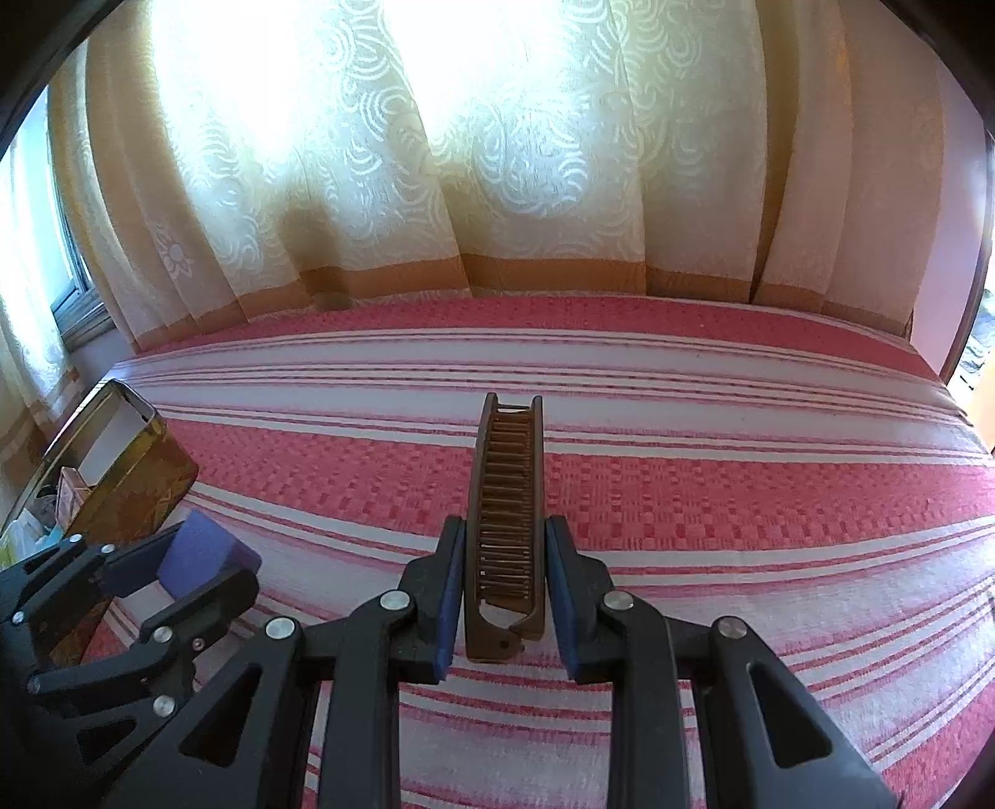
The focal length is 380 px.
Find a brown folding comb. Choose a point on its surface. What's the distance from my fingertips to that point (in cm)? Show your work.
Where the fingertips would meet: at (505, 534), depth ≈ 12.9 cm
Brown folding comb: at (507, 499), depth ≈ 12.1 cm
Ahead = object depth - fingertip depth = 12.1 - 12.9 = -0.8 cm
Right of the fingertips ≈ 0.1 cm
Down from the fingertips ≈ -1.4 cm
Distance = sqrt(ahead^2 + right^2 + down^2) = sqrt((-0.8)^2 + 0.1^2 + (-1.4)^2) = 1.6 cm
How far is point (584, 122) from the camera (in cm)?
19.4
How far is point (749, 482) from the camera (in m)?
0.16
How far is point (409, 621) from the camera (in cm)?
7.4
